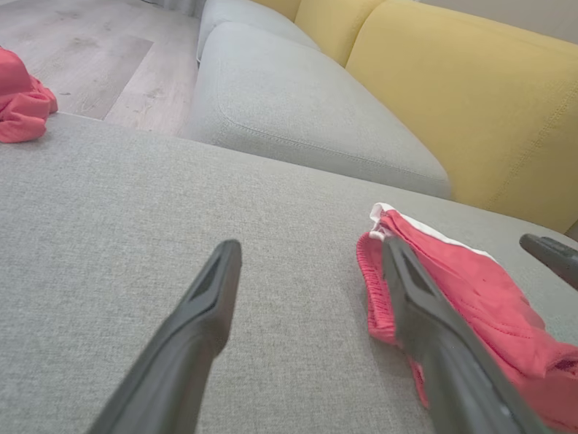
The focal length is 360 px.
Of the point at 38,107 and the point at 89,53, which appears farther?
the point at 89,53

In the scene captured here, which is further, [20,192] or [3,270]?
[20,192]

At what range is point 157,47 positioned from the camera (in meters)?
2.081

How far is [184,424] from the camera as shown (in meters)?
0.064

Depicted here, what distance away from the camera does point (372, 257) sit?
26.0 centimetres

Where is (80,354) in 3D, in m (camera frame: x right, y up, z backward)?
(-0.104, -0.069, -0.181)

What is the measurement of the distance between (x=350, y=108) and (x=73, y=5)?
2332 mm

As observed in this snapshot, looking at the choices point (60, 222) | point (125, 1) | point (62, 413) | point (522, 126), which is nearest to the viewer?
point (62, 413)

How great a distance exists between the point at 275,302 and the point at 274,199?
0.442ft

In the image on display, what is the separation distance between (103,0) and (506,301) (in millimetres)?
3336

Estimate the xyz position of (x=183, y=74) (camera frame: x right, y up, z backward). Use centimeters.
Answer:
(-52.6, 71.3, -181.0)

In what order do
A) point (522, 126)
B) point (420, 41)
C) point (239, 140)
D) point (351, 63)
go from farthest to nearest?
point (351, 63) > point (420, 41) > point (522, 126) > point (239, 140)

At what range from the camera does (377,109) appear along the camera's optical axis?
949mm

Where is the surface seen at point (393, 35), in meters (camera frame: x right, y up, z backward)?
(0.381, 0.663, -1.272)

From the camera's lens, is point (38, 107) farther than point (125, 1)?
No

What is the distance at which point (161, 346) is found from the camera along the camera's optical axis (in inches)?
2.79

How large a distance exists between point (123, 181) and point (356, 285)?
21.1 centimetres

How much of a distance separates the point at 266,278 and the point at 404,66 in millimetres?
1130

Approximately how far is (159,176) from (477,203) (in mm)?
715

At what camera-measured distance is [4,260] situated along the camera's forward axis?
21.0 cm

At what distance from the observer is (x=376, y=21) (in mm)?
1427

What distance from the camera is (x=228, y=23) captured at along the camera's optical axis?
4.621 feet

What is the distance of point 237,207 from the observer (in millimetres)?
323
